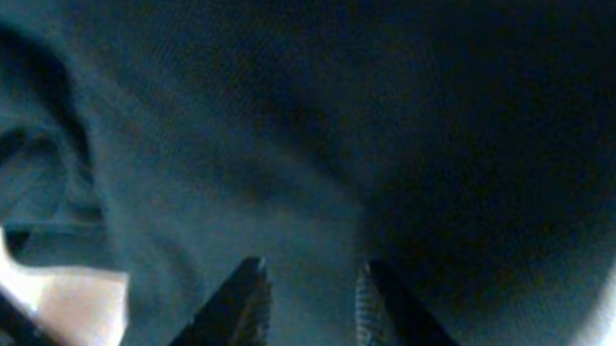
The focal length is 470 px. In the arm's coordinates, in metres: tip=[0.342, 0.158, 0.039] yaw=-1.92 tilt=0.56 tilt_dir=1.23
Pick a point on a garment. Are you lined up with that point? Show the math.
Garment: at (310, 92)
Going straight down, the gripper lands at: (367, 215)
Gap right in the picture: about -0.016 m
Gap up in the picture: about 0.030 m
Picture right, in the arm's axes = (cos(yaw), sin(yaw)) = (cos(-1.92), sin(-1.92)) = (-0.342, -0.940)
Picture up, in the arm's axes = (-sin(yaw), cos(yaw)) = (0.940, -0.342)
Move = gap right * picture right + gap up * picture up = -0.016 * (-0.342, -0.940) + 0.030 * (0.940, -0.342) = (0.034, 0.005) m
Goal = tip + move = (0.342, 0.158) + (0.034, 0.005) = (0.376, 0.163) m
Distance to move = sqrt(0.034^2 + 0.005^2) = 0.034 m
Lined up (within 0.02 m)? 0.034 >= 0.02, so no
